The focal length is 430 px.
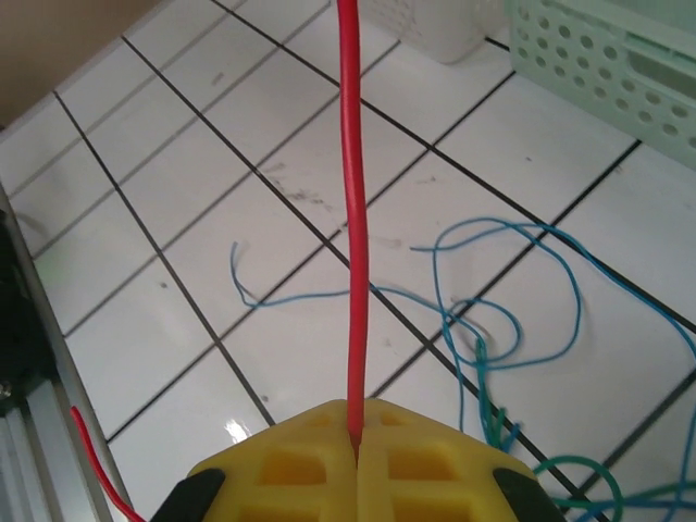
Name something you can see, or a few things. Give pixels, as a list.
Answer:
- red cable (350,218)

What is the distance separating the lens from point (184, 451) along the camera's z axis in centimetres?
26.4

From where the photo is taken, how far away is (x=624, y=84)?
23.5 centimetres

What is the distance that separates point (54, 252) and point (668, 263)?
45.5 centimetres

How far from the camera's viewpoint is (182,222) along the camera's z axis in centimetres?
34.5

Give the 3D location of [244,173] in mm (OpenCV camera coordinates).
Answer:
(-84, -74, 347)

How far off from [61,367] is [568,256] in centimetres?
35.9

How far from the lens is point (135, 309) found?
322 millimetres

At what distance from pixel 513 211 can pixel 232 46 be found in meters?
0.325

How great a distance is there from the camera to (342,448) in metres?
0.070

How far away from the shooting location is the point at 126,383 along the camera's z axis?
0.975 feet

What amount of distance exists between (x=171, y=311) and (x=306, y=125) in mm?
179

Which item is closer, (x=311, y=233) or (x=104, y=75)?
(x=311, y=233)

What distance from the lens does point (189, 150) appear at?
37.7cm

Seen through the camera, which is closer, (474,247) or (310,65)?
(474,247)

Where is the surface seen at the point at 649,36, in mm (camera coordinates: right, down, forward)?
(137, -104, 193)

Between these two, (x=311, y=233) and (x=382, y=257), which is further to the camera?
(x=311, y=233)

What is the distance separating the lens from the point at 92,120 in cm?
44.1
